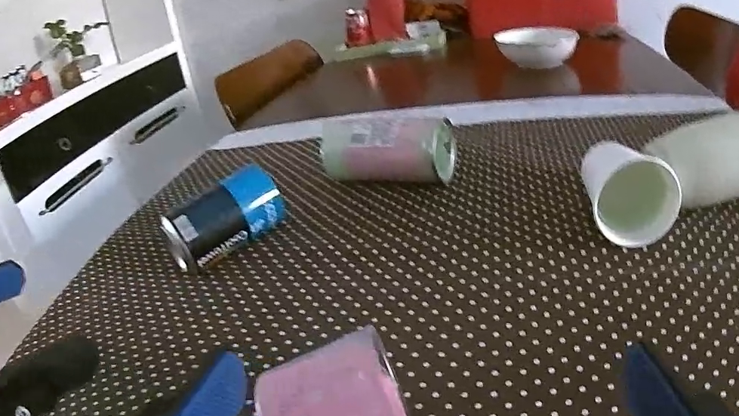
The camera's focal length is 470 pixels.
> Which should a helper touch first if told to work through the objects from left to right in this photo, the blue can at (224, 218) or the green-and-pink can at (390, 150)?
the blue can
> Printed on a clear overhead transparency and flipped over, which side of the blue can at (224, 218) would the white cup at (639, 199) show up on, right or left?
left
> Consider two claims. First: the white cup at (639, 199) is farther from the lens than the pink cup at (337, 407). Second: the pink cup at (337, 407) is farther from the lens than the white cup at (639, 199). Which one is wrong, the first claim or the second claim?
the second claim
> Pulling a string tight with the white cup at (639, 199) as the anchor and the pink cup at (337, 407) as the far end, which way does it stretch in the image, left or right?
left
